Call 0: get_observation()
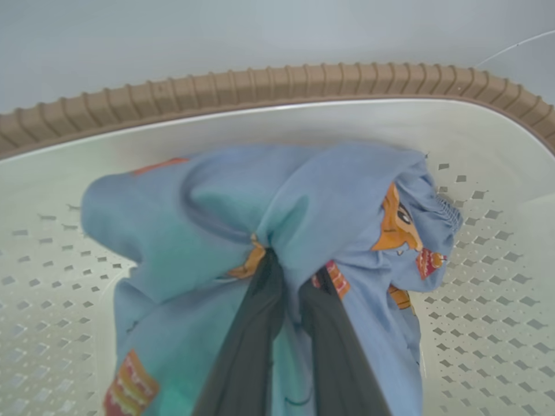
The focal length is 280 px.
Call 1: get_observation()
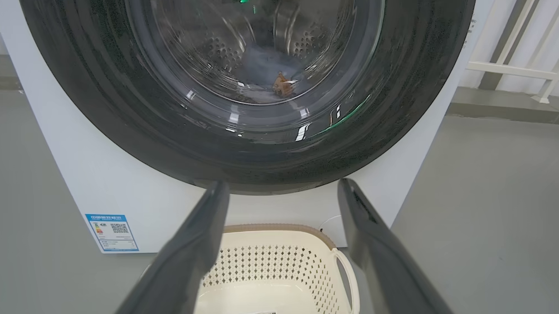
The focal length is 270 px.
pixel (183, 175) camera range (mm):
384
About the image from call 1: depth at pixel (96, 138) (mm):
372
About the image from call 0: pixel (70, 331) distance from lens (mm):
166
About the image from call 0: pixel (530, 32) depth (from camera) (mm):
115
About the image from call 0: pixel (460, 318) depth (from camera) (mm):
167
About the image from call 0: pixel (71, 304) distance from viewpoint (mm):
161
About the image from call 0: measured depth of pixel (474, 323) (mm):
158
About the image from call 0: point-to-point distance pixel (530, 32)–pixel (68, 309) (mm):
275
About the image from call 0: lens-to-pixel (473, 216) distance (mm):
138
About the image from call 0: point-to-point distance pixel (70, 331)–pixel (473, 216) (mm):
231
